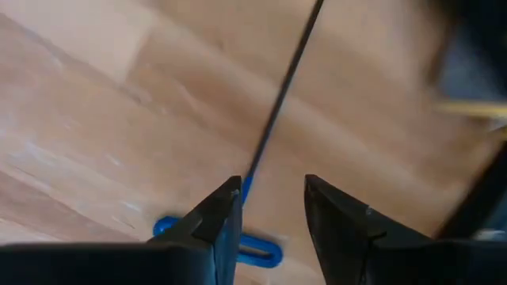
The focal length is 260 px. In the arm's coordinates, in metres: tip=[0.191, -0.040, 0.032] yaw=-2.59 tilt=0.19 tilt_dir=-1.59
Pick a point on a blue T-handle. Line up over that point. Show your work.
Blue T-handle: at (260, 259)
Spot straight below the gripper: (262, 156)
Gap right in the picture ≈ -0.001 m
Gap up in the picture ≈ -0.066 m
Picture right, in the arm's axes = (cos(yaw), sin(yaw)) = (cos(-2.59), sin(-2.59)) = (-0.852, -0.524)
Picture up, in the arm's axes = (-sin(yaw), cos(yaw)) = (0.524, -0.852)
Move = gap right * picture right + gap up * picture up = -0.001 * (-0.852, -0.524) + (-0.066) * (0.524, -0.852) = (-0.034, 0.057) m
New position = tip + move = (0.191, -0.040) + (-0.034, 0.057) = (0.157, 0.017) m
Length of the move = sqrt((-0.034)^2 + 0.057^2) = 0.066 m
Lined up already (within 0.02 m)? 0.066 >= 0.02, so no
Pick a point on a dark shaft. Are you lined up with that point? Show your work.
Dark shaft: at (276, 111)
Spot straight below the gripper: (262, 156)
Gap right in the picture ≈ 0.008 m
Gap up in the picture ≈ 0.027 m
Picture right, in the arm's axes = (cos(yaw), sin(yaw)) = (cos(-2.59), sin(-2.59)) = (-0.852, -0.524)
Picture up, in the arm's axes = (-sin(yaw), cos(yaw)) = (0.524, -0.852)
Move = gap right * picture right + gap up * picture up = 0.008 * (-0.852, -0.524) + 0.027 * (0.524, -0.852) = (0.007, -0.027) m
New position = tip + move = (0.191, -0.040) + (0.007, -0.027) = (0.198, -0.067) m
Length of the move = sqrt(0.007^2 + (-0.027)^2) = 0.028 m
Lined up (within 0.02 m)? 0.028 >= 0.02, so no
